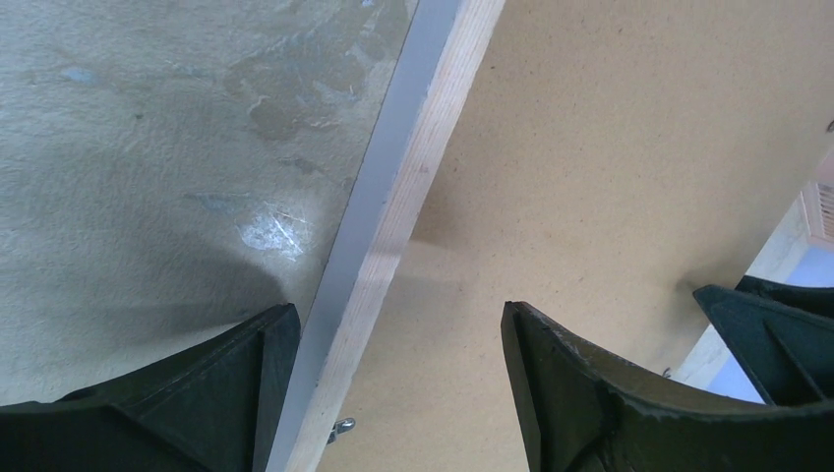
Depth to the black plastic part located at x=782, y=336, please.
23.4 cm

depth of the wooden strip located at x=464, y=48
12.6 cm

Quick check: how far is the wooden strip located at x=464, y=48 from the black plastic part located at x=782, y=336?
24.5 cm

